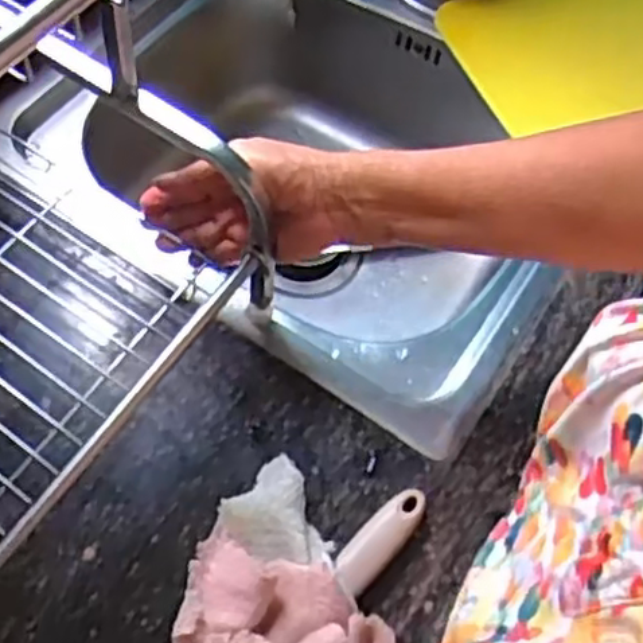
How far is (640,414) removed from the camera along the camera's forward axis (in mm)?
313

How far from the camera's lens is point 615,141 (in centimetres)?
44.2

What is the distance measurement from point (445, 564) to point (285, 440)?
11.4cm

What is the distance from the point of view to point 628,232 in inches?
17.66

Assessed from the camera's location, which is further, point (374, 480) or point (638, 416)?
point (374, 480)

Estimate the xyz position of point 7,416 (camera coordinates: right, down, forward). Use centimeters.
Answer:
(-18.0, 5.3, 50.3)

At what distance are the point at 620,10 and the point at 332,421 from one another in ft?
1.59

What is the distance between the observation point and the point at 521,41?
784mm

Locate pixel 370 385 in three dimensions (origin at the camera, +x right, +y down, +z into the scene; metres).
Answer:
(0.030, 0.039, 0.597)

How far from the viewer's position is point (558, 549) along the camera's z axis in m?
0.35

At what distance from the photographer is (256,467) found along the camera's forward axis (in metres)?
0.55

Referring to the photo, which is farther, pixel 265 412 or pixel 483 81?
pixel 483 81

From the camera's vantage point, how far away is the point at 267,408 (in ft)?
1.87

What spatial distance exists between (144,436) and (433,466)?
0.580 ft

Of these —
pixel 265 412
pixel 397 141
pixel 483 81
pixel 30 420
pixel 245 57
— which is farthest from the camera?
pixel 397 141

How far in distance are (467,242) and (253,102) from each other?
48.5 centimetres

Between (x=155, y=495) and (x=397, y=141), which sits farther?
(x=397, y=141)

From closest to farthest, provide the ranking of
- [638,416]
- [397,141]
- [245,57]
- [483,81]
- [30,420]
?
[638,416]
[30,420]
[483,81]
[245,57]
[397,141]

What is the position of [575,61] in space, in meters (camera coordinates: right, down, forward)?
(0.226, -0.235, 0.802)

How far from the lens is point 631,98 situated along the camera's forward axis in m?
0.82

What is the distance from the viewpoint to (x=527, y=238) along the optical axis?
0.47 meters

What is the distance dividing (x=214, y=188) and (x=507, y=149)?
171 mm

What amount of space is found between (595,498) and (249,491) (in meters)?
0.24
